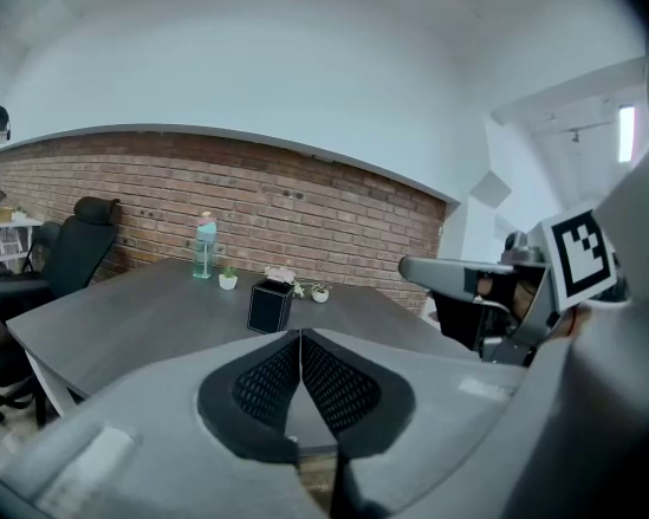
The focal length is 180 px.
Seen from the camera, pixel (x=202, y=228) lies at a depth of 61.3 cm.
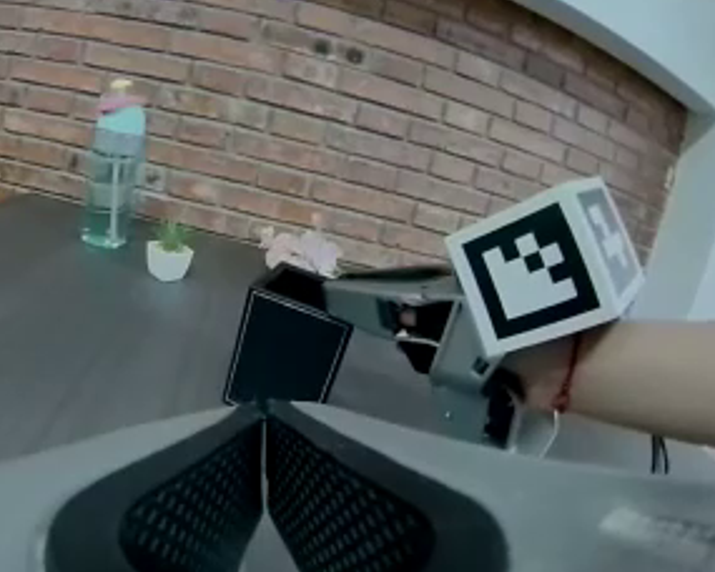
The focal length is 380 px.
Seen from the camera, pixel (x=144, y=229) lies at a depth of 68.1 cm.
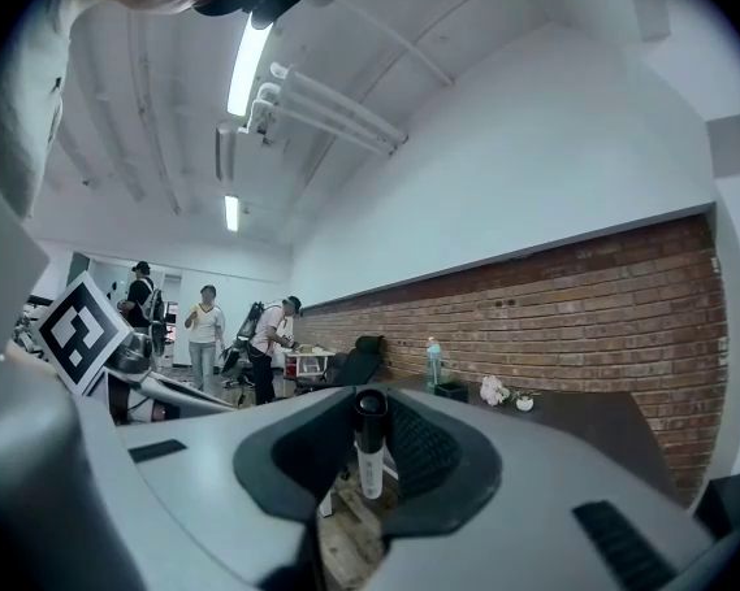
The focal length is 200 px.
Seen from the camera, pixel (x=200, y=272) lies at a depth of 369.4 cm.
